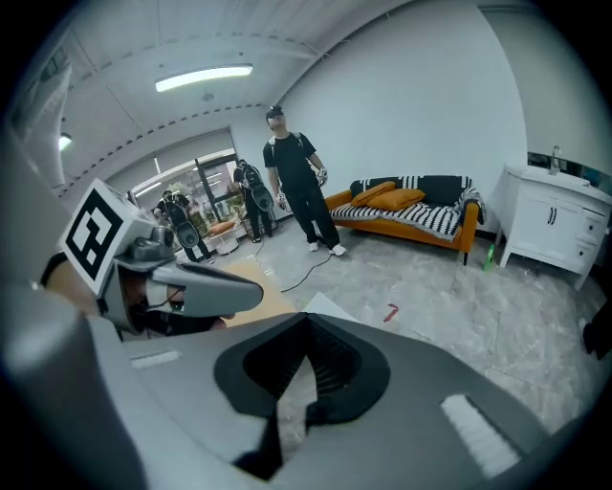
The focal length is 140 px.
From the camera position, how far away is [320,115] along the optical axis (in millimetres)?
1844

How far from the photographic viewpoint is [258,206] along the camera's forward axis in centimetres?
229.0

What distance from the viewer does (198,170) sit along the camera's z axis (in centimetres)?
241.7

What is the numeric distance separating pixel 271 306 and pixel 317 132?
2.610m

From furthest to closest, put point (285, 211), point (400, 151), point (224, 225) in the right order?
point (285, 211) → point (224, 225) → point (400, 151)

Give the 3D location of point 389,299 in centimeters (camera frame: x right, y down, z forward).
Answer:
(54.3, 38.3, 87.7)

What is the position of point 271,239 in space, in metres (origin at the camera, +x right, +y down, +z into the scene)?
(-0.712, -0.057, 2.606)

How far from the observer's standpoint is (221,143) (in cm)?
249.7

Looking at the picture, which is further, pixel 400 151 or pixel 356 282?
pixel 400 151

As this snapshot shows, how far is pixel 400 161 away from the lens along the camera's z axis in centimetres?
139.3

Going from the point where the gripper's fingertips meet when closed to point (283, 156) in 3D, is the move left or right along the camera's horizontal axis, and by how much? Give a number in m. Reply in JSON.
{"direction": "left", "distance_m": 0.244}

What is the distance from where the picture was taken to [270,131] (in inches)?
110.26

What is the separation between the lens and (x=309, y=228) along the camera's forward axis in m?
1.655

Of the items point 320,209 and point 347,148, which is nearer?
point 320,209

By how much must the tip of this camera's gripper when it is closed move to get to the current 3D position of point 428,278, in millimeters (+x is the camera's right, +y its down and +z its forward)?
(896, 217, 781)

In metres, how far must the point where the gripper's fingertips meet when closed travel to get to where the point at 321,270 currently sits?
1.307

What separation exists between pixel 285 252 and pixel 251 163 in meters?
2.287

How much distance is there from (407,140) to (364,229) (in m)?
1.126

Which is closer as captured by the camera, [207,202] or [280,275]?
[280,275]

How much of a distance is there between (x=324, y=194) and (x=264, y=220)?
1.255m

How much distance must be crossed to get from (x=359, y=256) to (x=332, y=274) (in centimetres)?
35.2

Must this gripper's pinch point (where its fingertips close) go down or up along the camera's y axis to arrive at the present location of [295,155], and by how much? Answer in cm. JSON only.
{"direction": "up", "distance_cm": 88.4}

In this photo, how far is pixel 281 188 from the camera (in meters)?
1.424

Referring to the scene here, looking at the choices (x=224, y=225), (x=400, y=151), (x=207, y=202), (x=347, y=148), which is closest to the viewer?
(x=400, y=151)

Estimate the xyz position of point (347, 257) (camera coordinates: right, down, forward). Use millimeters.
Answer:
(386, 155, 1449)

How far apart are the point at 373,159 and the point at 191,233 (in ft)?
9.655

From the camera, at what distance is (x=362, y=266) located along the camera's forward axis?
49.66 inches
